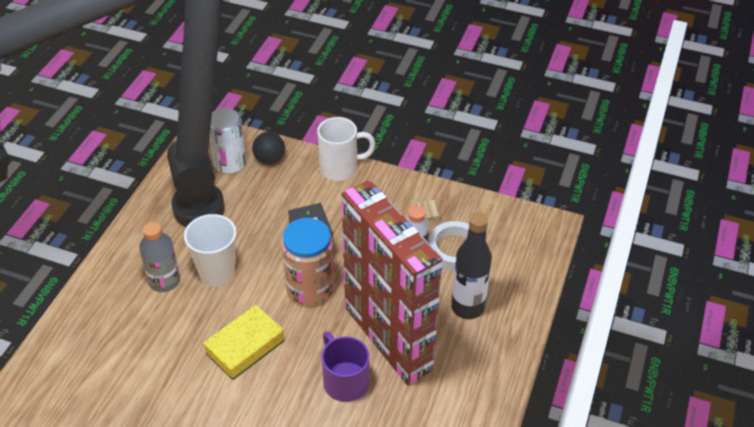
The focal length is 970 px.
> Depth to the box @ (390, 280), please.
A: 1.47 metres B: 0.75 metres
A
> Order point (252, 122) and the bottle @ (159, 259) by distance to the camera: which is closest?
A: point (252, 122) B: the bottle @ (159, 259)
B
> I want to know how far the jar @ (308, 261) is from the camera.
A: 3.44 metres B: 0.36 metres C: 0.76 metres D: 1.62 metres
D
